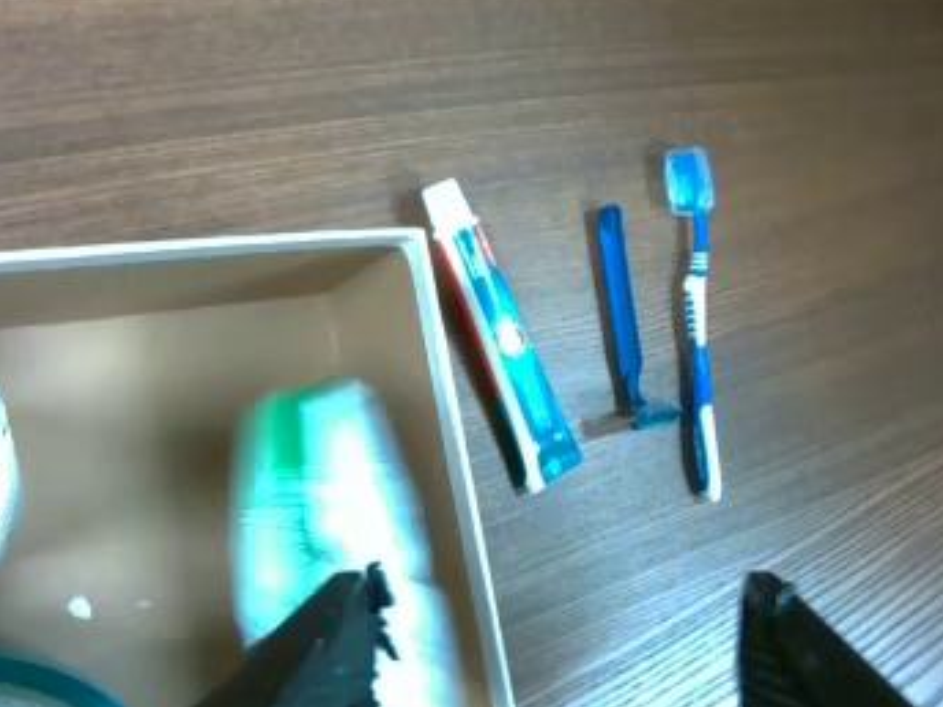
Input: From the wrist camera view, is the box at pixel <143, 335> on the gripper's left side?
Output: Yes
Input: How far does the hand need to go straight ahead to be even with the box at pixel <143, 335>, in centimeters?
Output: I'd say 23 centimeters.
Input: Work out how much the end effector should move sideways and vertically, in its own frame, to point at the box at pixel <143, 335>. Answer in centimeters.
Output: It's 16 centimeters left and 9 centimeters down.
